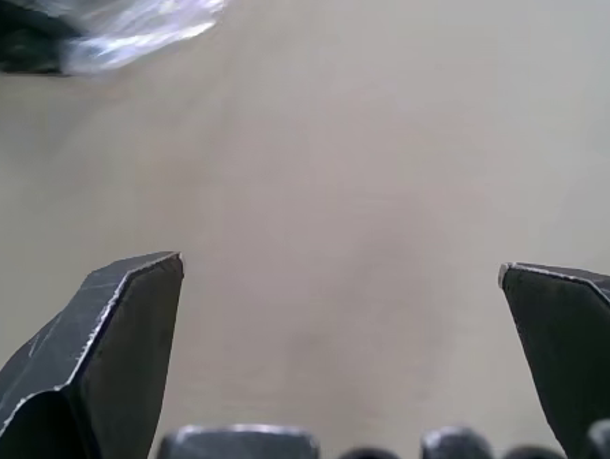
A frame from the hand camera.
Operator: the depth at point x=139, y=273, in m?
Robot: 0.081 meters
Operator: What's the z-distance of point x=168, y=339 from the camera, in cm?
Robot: 9.2 centimeters
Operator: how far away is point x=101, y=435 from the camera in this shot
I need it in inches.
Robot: 2.4 inches
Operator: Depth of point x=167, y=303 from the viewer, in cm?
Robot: 9.2 centimeters
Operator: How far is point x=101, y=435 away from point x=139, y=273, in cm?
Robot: 2.6 centimeters
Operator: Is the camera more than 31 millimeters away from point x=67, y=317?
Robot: yep
